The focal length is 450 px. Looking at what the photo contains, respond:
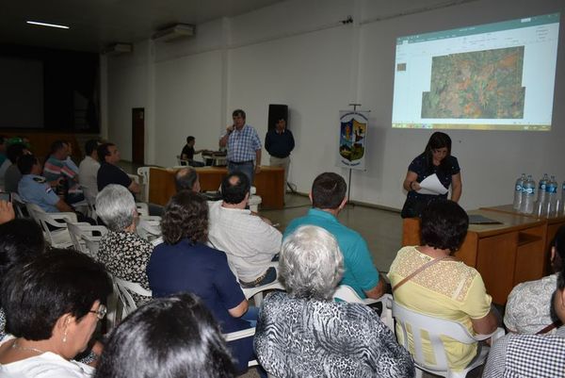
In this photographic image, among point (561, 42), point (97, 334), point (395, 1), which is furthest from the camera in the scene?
point (395, 1)

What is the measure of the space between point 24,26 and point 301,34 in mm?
8739

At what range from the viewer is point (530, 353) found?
1.10 m

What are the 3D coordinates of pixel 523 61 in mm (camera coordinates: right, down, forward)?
(3036, -1604, 5734)

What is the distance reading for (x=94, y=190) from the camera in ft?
16.2

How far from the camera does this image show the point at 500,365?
116cm

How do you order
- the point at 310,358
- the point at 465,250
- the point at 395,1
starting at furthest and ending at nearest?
1. the point at 395,1
2. the point at 465,250
3. the point at 310,358

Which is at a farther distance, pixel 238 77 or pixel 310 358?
pixel 238 77

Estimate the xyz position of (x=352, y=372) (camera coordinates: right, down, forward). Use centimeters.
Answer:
(21, 55, 135)

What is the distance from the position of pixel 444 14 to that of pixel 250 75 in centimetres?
501

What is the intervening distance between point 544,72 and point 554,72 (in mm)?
107

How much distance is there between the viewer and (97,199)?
262 cm

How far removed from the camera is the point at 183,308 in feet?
2.59

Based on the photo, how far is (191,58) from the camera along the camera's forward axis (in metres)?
12.3

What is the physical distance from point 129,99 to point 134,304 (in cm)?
1456

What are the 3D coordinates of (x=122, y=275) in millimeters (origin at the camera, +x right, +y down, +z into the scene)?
(-788, 428, 2244)

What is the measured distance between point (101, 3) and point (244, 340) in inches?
393

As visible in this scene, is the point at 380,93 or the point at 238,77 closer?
the point at 380,93

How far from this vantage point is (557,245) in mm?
1748

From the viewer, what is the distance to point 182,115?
1298 cm

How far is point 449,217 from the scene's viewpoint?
2020 mm

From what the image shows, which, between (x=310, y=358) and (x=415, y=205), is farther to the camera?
(x=415, y=205)

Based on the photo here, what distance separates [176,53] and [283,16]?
4.66 m
